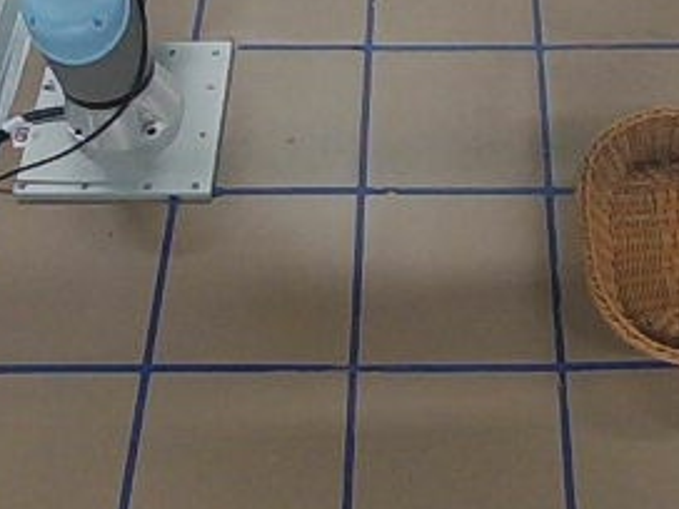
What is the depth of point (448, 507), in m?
0.987
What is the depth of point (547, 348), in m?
1.075
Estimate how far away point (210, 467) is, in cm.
100.8
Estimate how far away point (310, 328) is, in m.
1.089
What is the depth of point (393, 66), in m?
1.287
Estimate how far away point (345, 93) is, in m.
1.261
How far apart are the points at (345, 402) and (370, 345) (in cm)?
7.7
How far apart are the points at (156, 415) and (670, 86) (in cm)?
78.6
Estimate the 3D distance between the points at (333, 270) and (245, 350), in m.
0.141
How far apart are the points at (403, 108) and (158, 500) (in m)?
0.581
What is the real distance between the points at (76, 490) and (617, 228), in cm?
68.9
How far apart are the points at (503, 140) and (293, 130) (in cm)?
28.0
